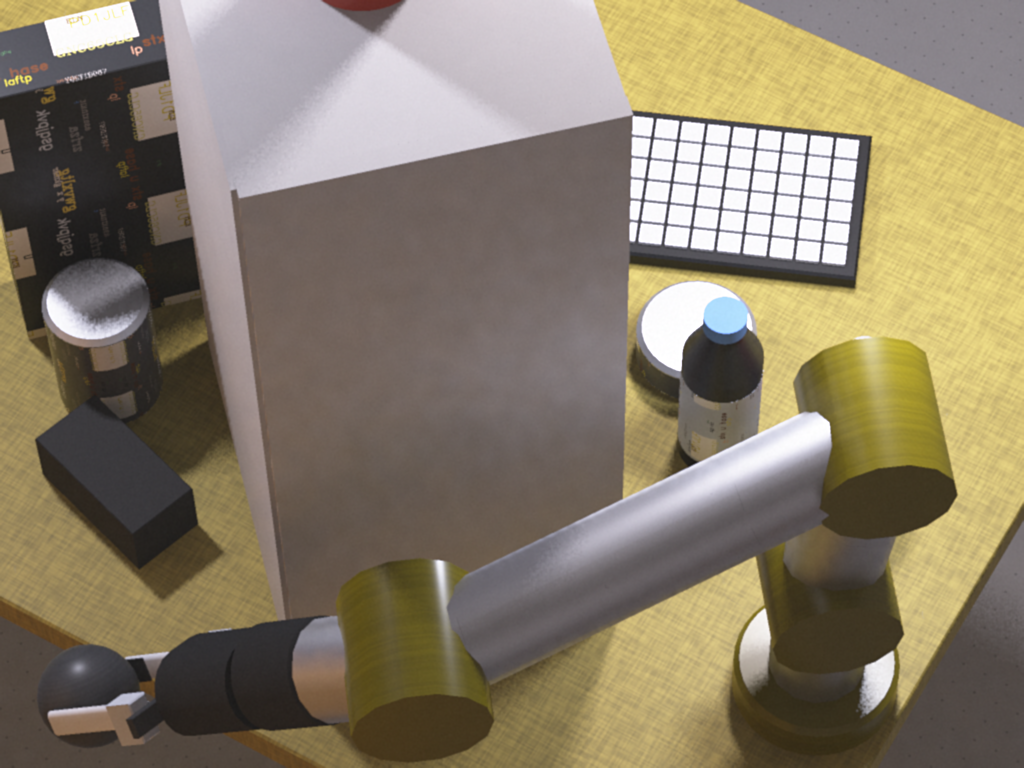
**Question:** camera to the bottle @ (719, 382) distance pls
Measure in meters. Leave out the unit.
**Answer:** 2.5

**Question:** Estimate how far from the lens the box @ (117, 481) is. Measure in meters. Leave out the unit.
**Answer:** 2.5

**Question:** Tell me how far into the scene the can @ (103, 337) sits, measured from the camera. Measure in meters. Leave out the unit.
**Answer:** 2.5

